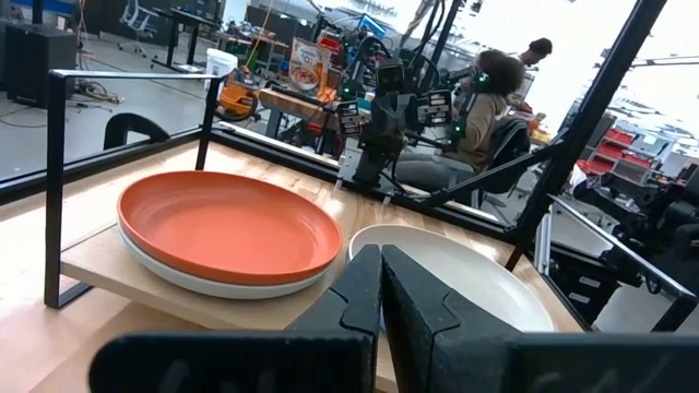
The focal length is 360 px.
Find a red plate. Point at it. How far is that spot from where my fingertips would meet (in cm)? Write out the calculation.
Where the fingertips would meet: pixel (384, 261), depth ≈ 11.0 cm
Red plate: pixel (229, 228), depth ≈ 35.1 cm
Ahead = object depth − fingertip depth = 35.1 − 11.0 = 24.1 cm
Right of the fingertips ≈ -13.2 cm
Down from the fingertips ≈ 1.0 cm
Distance = √(ahead² + right² + down²) = √(24.1² + (-13.2)² + 1.0²) = 27.5 cm
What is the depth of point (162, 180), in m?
0.35
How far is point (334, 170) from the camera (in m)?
0.80
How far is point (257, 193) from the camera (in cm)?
41.7
